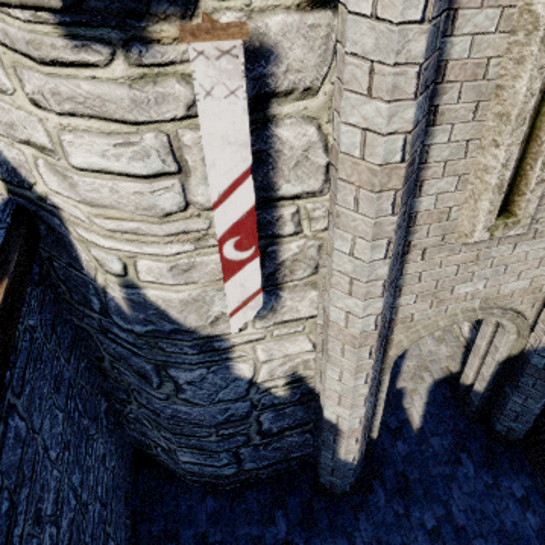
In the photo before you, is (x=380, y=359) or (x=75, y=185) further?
(x=380, y=359)

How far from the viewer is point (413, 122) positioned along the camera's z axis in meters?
3.00

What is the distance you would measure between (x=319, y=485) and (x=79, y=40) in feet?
22.4

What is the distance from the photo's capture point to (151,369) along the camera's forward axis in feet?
18.9

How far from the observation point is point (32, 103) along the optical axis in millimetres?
3557

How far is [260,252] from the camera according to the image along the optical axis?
4.48 meters

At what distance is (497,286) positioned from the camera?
5.55 m

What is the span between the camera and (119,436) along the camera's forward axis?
7678 mm

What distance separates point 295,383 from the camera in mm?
6250

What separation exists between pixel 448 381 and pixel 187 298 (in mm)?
5962

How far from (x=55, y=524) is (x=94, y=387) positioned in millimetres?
1900

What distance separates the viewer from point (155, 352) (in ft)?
18.0

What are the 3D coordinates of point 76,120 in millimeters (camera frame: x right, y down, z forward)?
(-1310, -1059, 3454)

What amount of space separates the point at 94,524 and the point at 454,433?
5343mm

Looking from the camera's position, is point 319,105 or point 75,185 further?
point 75,185

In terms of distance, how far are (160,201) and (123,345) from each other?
239cm

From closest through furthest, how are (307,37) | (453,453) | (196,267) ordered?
(307,37), (196,267), (453,453)

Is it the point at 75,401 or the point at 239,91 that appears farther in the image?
the point at 75,401

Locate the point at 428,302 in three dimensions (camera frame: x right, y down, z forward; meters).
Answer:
(1.82, 0.34, 5.50)

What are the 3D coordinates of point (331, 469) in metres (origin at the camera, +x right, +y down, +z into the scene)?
(0.88, 2.66, 7.12)

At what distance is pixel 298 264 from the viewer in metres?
4.69

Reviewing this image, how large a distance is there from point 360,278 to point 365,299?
0.27 m

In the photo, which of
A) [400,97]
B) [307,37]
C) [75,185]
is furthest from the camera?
[75,185]
